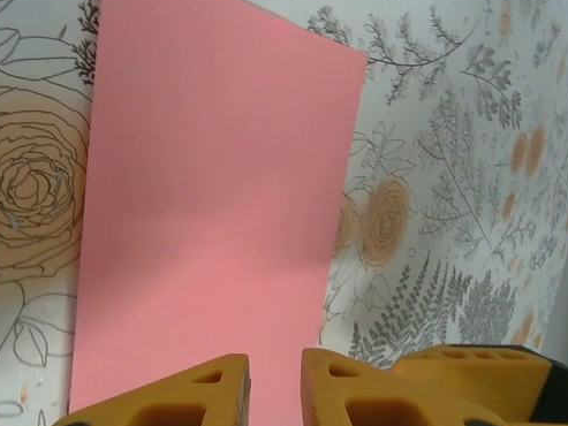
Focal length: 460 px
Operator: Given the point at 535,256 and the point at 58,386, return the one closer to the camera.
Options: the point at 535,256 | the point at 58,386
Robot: the point at 58,386
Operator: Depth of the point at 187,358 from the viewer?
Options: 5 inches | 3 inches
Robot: 5 inches
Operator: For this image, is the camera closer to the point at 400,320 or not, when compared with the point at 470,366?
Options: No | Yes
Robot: No
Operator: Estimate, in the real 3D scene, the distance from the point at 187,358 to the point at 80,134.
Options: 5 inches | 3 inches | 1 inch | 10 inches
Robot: 3 inches
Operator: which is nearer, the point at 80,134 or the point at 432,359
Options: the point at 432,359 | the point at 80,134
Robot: the point at 80,134
